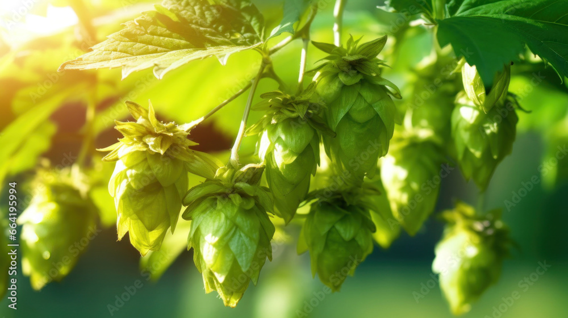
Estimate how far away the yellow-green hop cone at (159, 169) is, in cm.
49.7
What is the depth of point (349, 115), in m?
0.50
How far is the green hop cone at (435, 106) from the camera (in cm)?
57.8
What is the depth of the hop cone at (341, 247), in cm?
52.5
